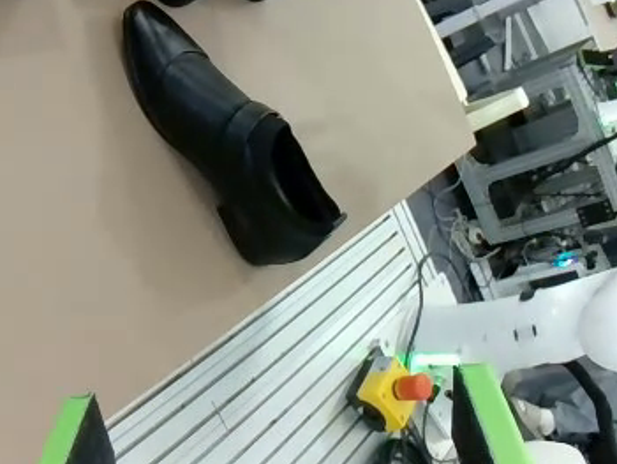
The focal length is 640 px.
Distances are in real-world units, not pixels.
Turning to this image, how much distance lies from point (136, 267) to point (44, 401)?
0.445 ft

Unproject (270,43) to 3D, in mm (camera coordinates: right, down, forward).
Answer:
(-41, -211, 697)

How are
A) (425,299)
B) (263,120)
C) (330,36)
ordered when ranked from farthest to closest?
(425,299) → (330,36) → (263,120)

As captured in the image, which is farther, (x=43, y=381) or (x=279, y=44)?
(x=279, y=44)

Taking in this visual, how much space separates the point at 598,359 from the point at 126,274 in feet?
1.997

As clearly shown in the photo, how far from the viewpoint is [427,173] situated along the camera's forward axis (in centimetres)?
89.2

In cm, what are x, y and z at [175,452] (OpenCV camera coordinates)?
(-14.0, 23.7, 65.0)

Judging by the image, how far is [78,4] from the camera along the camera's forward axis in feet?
1.691

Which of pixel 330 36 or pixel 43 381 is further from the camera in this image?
pixel 330 36

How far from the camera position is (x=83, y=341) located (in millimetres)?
459

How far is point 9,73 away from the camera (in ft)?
1.489

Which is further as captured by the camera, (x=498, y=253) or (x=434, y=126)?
(x=498, y=253)

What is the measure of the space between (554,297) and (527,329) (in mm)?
58

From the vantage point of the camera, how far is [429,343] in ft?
3.140

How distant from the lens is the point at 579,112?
7.800 ft

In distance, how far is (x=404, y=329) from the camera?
0.989 meters

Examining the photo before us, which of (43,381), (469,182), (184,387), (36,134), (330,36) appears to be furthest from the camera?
(469,182)

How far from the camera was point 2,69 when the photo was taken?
450mm

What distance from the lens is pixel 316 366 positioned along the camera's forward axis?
835 millimetres

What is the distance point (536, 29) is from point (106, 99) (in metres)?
3.913

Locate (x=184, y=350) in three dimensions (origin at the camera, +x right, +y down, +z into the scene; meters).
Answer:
(-0.104, 0.100, 0.526)

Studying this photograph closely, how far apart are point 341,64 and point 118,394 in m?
0.504

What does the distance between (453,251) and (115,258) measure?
7.815 feet
